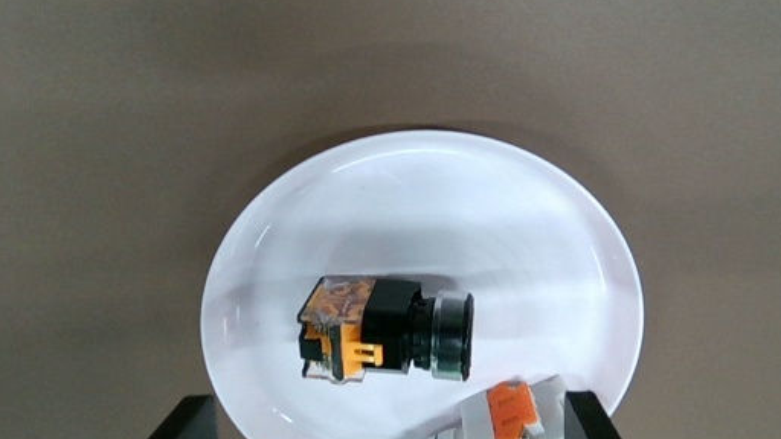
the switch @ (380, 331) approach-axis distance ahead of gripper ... 2.3in
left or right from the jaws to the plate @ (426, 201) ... right
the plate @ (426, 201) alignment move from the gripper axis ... 0.4in to the right, 1.8in up
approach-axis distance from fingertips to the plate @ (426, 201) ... 3.2in
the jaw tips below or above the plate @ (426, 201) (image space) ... below
